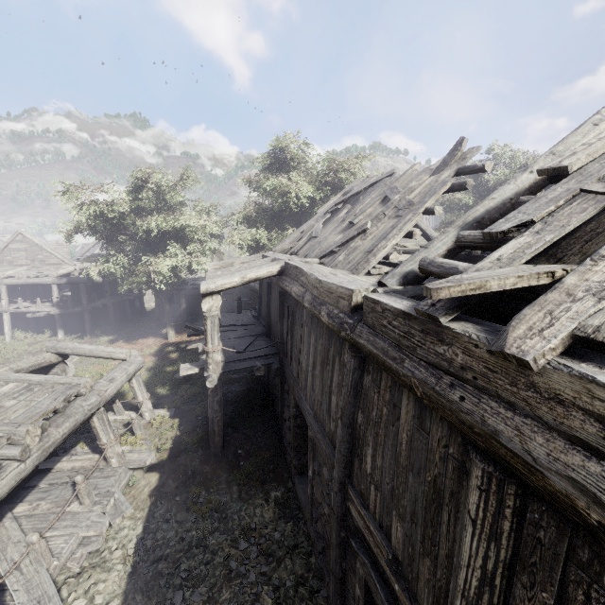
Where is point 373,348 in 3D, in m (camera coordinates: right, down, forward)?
(0.88, 0.56, 3.71)

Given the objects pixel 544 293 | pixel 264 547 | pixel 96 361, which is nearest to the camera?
pixel 544 293

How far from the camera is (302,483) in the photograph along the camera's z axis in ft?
25.9

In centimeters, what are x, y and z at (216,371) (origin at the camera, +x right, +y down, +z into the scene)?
(-252, 203, 882)

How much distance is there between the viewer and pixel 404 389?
3266 millimetres

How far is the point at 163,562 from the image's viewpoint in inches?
281

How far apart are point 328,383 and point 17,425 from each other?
616cm

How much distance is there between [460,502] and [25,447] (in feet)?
24.3

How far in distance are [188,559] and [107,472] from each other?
10.9ft

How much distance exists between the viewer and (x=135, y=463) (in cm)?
876

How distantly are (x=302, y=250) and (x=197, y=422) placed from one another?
714 centimetres

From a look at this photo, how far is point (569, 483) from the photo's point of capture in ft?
5.44

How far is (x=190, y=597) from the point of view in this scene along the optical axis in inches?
254

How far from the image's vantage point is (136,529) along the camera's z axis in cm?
782

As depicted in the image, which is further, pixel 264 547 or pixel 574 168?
pixel 264 547

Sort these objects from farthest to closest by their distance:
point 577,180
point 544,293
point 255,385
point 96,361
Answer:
1. point 96,361
2. point 255,385
3. point 577,180
4. point 544,293

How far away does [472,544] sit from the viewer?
7.42 feet

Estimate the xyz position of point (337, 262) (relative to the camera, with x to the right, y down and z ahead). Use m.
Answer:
(0.90, -1.05, 7.88)

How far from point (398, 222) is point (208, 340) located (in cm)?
592

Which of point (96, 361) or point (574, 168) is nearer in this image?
point (574, 168)

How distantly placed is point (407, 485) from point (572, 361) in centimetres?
221

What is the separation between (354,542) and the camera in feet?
14.3

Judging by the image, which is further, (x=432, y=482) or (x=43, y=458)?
(x=43, y=458)
